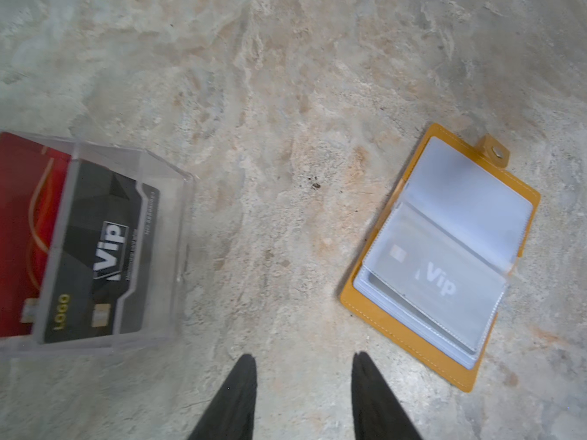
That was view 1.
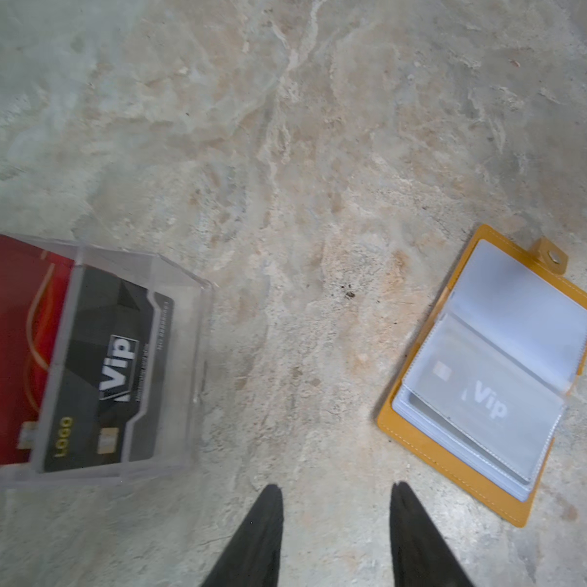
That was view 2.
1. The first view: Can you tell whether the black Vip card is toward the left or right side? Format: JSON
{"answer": "left"}
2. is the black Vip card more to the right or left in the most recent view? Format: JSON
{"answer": "left"}
